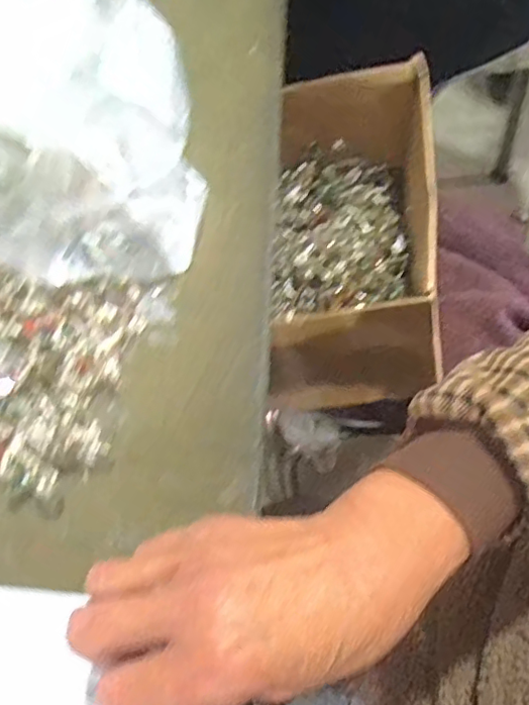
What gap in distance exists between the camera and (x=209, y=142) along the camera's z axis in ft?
1.50

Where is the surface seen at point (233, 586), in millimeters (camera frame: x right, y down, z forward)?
(-11, 85, 195)

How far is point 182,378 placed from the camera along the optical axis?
0.36 metres

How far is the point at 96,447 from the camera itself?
31.9 cm

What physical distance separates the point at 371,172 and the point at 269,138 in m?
0.20

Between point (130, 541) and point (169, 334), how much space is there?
0.14m

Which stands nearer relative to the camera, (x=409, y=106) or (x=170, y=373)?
(x=170, y=373)

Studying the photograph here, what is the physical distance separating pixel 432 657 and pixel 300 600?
0.772 feet

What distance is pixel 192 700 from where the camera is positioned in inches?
7.04

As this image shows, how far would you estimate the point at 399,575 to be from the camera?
209 millimetres

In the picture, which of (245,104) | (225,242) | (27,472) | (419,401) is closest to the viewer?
(419,401)

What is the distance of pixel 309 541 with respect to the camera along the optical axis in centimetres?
21.8

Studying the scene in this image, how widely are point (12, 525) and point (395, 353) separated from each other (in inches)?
12.13

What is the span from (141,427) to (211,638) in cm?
17.7

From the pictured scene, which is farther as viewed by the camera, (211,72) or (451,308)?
(451,308)

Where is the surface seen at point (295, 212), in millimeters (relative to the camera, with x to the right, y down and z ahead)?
(32, -133, 597)

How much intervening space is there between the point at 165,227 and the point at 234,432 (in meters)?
0.14

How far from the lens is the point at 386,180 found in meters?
0.63

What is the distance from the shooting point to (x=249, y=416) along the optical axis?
334 millimetres

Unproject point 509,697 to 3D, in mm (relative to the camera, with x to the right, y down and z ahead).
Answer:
(144, 202, 294)

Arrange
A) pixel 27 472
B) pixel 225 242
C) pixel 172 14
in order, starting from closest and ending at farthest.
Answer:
pixel 27 472, pixel 225 242, pixel 172 14

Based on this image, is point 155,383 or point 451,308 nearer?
point 155,383

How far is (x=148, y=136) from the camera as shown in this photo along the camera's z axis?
1.135 feet
